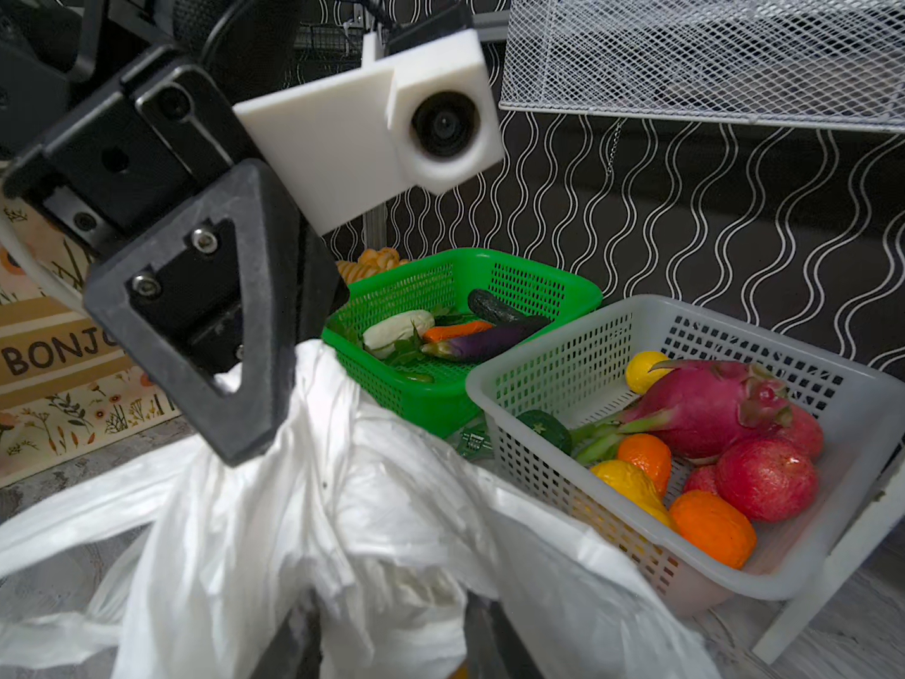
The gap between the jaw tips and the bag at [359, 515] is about 2 centimetres.
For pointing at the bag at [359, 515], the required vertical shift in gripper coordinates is up.
